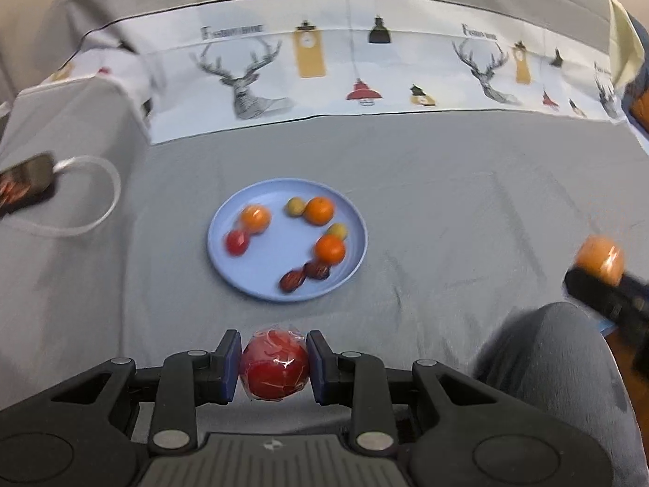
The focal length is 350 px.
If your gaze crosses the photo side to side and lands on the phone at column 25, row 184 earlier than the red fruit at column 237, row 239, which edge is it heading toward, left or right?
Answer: right
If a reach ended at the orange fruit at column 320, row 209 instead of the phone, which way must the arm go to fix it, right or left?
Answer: left
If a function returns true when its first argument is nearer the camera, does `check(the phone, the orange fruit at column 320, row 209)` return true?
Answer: yes
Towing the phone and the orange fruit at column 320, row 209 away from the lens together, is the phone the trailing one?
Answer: yes
